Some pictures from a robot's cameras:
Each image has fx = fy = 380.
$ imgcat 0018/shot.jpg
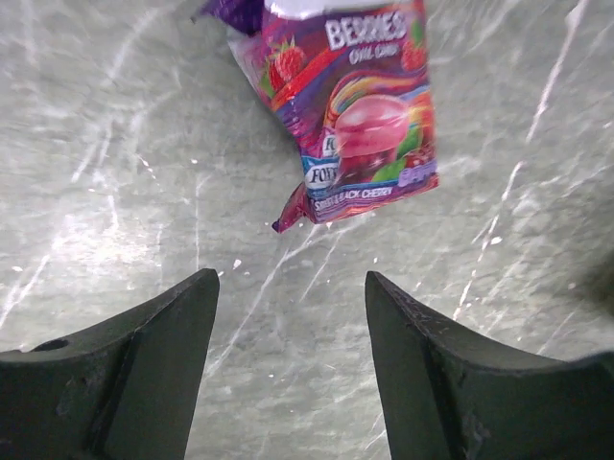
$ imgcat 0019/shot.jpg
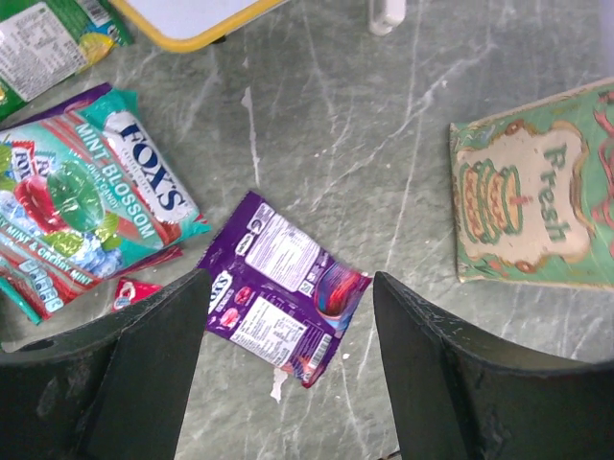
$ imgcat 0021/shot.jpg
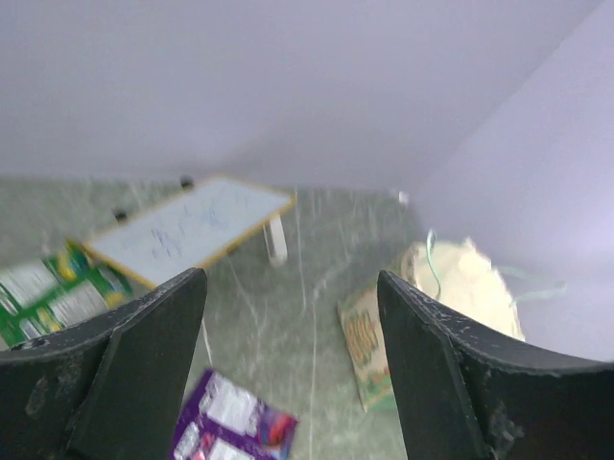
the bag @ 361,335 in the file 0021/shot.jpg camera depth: 64.8 centimeters
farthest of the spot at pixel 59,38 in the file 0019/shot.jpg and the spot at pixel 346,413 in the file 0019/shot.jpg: The spot at pixel 346,413 in the file 0019/shot.jpg
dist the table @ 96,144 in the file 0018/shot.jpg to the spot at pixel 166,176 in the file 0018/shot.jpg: 3.9 centimeters
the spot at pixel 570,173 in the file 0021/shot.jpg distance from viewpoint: 72.7 centimeters
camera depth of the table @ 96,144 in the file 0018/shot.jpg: 20.2 centimeters
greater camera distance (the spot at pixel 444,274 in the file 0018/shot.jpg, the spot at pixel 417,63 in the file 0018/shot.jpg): The spot at pixel 444,274 in the file 0018/shot.jpg
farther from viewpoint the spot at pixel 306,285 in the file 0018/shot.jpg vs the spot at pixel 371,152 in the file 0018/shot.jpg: The spot at pixel 306,285 in the file 0018/shot.jpg
